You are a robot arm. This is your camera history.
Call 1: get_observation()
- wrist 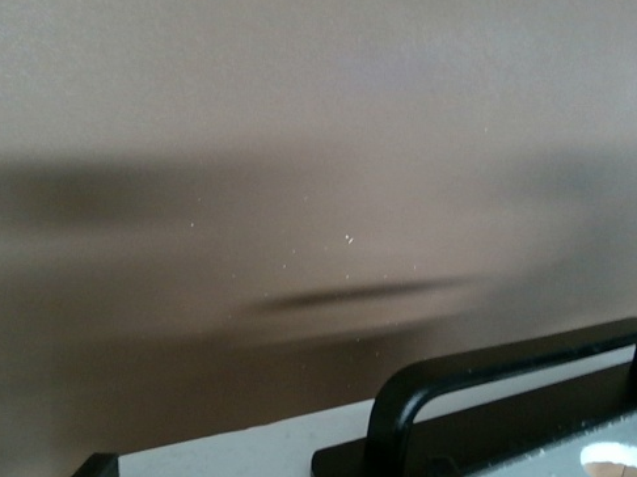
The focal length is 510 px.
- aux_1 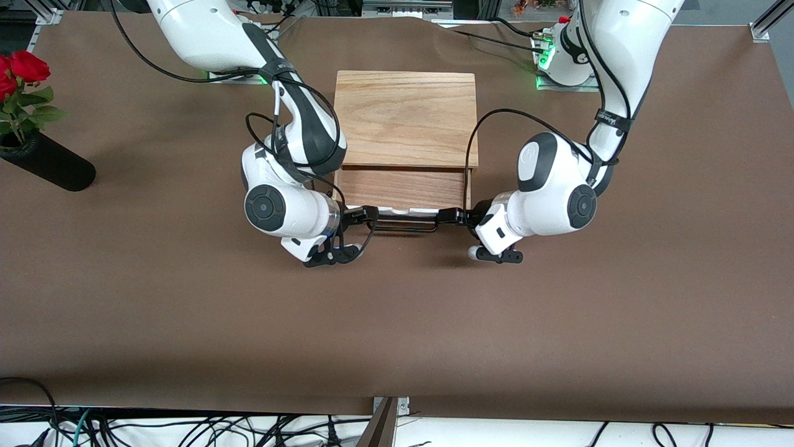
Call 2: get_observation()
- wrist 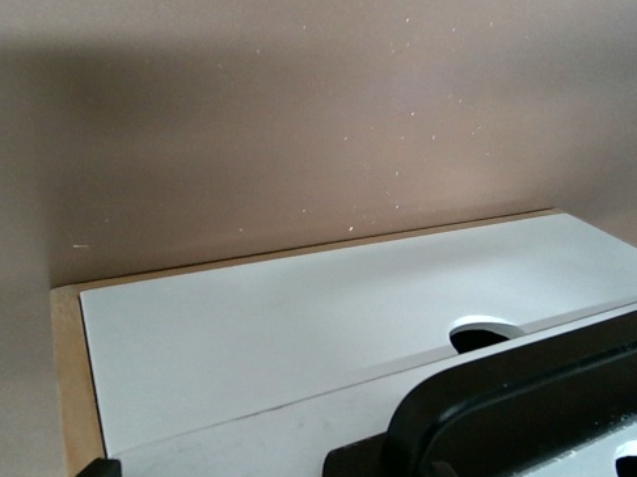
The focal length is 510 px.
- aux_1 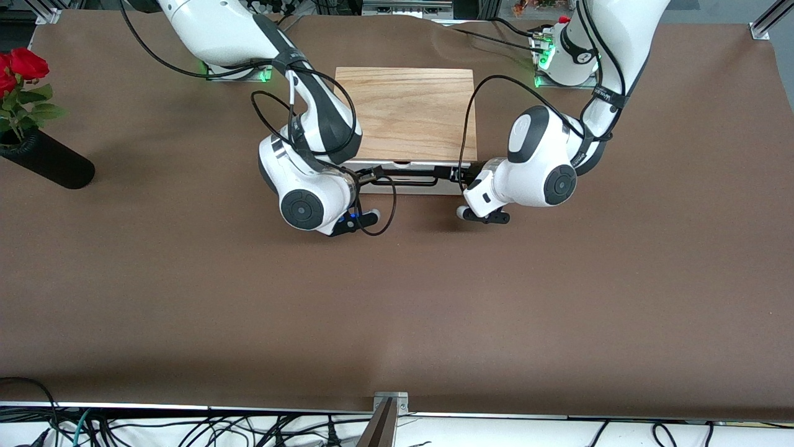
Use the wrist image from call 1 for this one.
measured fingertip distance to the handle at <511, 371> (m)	0.086
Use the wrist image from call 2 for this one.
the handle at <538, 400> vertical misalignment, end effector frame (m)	up by 0.015
